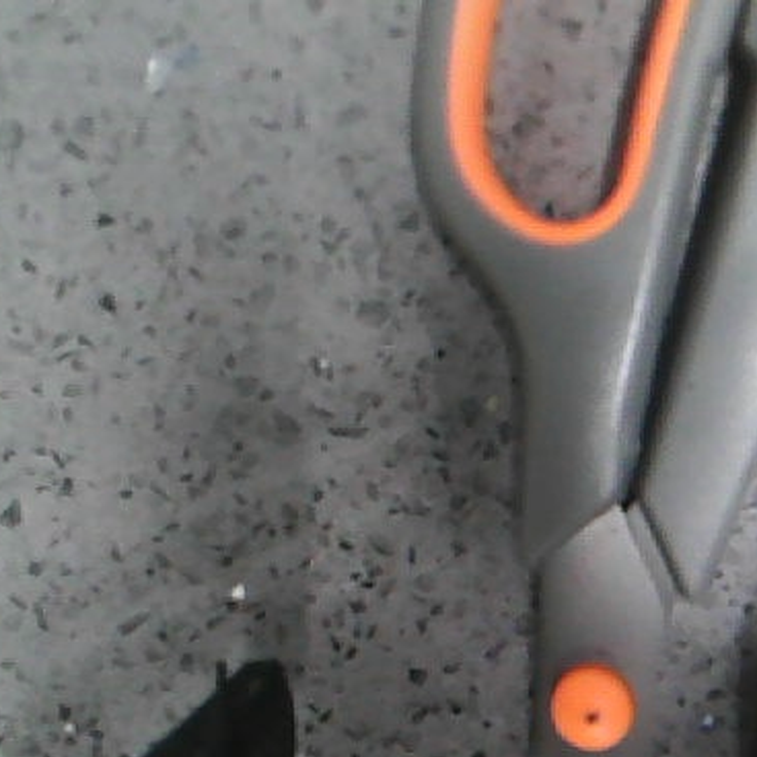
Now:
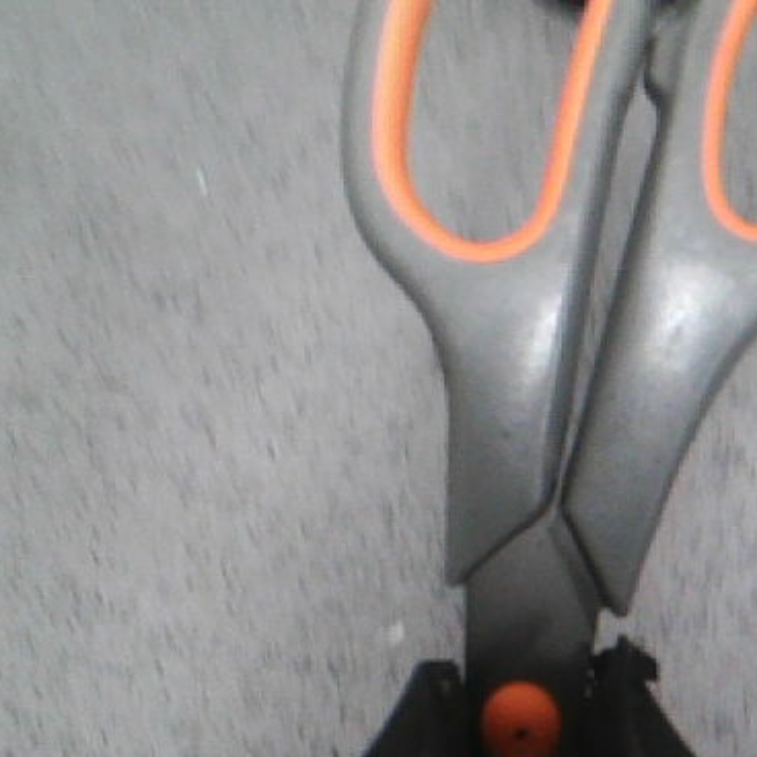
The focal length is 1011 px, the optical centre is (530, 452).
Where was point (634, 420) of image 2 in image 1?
moved
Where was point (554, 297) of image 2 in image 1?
moved
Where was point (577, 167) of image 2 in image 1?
moved
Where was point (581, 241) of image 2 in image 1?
moved
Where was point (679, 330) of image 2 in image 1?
moved
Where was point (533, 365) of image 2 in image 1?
moved
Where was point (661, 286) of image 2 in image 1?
moved
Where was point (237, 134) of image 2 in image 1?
out of view
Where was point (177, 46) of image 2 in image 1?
out of view
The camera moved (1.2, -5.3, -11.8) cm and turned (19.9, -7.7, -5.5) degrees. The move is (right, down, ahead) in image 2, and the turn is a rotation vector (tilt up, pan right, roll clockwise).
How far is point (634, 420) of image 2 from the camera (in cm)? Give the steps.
In image 1: it moved, so can't triangulate
Estimated depth ≈ 12.0 cm
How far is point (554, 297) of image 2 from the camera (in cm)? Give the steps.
In image 1: it moved, so can't triangulate
Estimated depth ≈ 11.9 cm
